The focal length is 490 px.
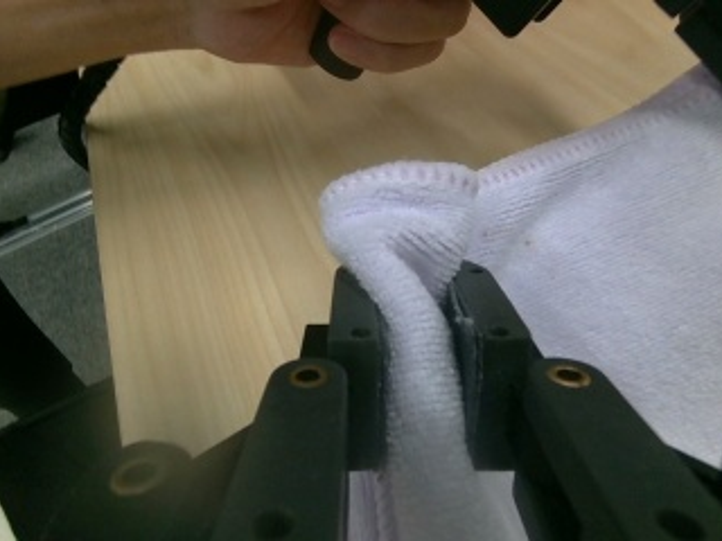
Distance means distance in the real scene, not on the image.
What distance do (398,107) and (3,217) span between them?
1.401 meters

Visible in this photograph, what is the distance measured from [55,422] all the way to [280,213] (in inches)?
9.21

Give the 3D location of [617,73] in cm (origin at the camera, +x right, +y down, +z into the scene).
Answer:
(11.1, -8.6, 21.0)

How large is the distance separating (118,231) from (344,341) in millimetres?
168

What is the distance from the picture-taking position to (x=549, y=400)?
0.063 m

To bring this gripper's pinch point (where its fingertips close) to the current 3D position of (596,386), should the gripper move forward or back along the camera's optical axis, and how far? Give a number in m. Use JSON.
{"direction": "back", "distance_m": 0.046}

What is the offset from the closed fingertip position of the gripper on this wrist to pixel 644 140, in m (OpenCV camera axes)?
(0.064, -0.040, 0.014)

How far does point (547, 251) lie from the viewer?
4.92 inches

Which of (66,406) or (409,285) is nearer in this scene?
(409,285)

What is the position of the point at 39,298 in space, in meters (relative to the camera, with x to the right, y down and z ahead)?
(-0.717, 0.063, 1.092)

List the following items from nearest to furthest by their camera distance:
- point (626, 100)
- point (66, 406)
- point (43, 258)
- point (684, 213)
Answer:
point (684, 213), point (626, 100), point (66, 406), point (43, 258)

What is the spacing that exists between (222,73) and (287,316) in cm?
16.4

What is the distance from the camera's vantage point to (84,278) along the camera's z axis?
1.103 meters

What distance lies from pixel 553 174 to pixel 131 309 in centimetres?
15.3

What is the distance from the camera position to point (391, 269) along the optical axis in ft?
0.311

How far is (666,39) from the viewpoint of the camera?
217 mm

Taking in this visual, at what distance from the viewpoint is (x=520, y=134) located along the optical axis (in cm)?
20.0

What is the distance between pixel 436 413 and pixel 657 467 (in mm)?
36

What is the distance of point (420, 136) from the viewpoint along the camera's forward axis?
0.209m

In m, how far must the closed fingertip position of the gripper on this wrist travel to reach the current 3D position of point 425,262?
0.015

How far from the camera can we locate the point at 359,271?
0.097 m

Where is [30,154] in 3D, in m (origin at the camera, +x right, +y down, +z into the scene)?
(-0.942, -0.332, 1.395)

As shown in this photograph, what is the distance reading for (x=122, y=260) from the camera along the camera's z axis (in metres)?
0.200

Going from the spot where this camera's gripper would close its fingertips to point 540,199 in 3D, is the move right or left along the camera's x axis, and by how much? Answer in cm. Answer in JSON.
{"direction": "right", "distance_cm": 3.6}

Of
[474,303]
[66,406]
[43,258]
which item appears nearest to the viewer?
[474,303]

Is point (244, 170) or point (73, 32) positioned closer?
point (73, 32)

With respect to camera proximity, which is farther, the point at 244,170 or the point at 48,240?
the point at 48,240
